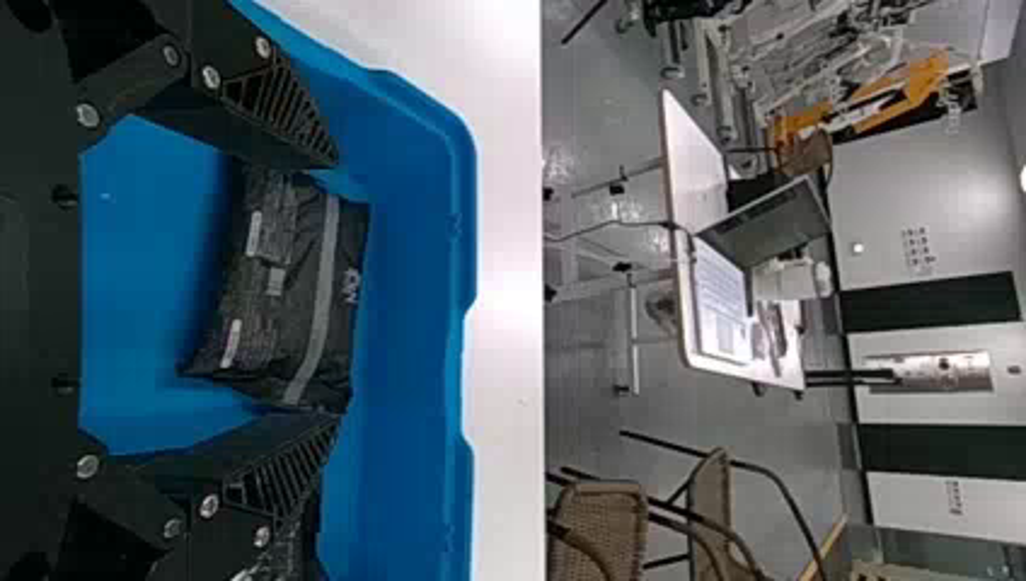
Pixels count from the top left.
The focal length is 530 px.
### What's the overall length of the large black package at column 277, row 349? [cm] No need to be exact.
12 centimetres

### The large black package at column 277, row 349 width? [cm] No need to be exact.
7 centimetres

### depth from camera for the large black package at column 277, row 349
[cm] No need to be exact.
27 centimetres

